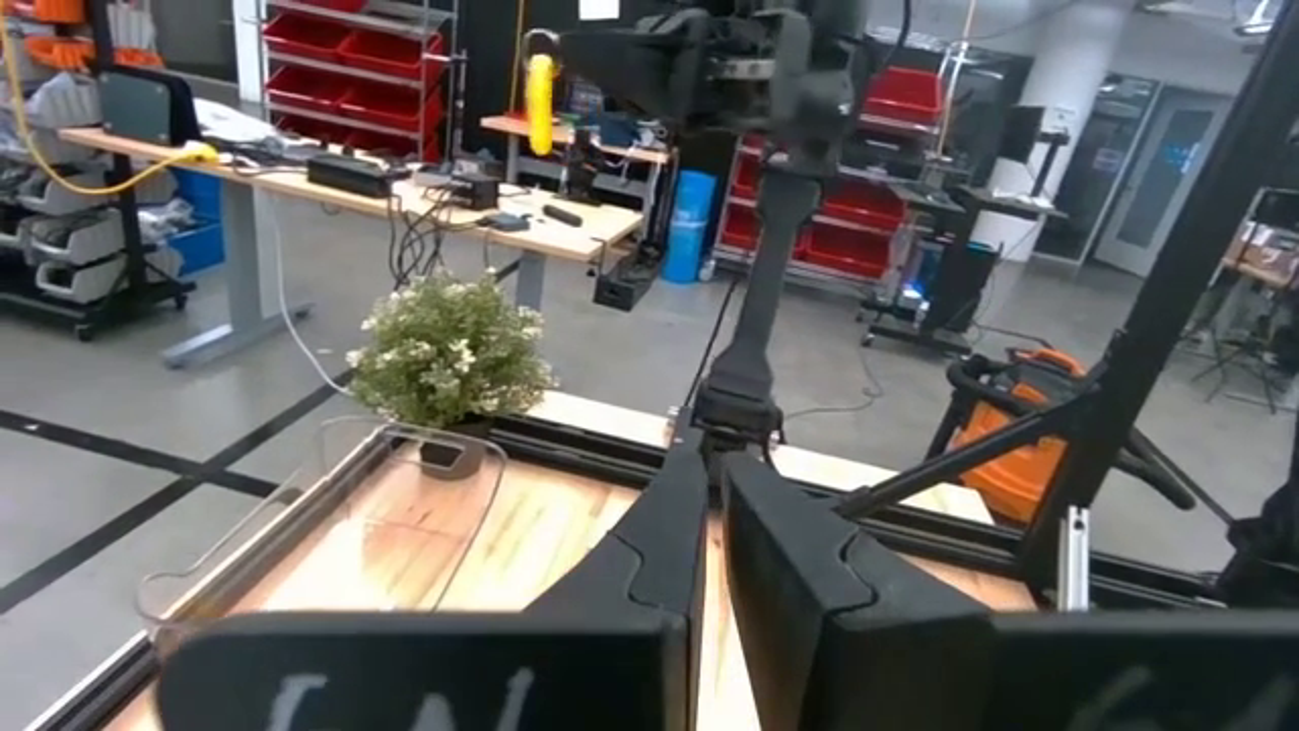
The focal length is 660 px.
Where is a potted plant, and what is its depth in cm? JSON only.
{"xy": [453, 372], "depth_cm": 61.7}
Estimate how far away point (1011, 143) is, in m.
3.570
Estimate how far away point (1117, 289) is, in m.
5.032
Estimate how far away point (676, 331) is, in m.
3.564
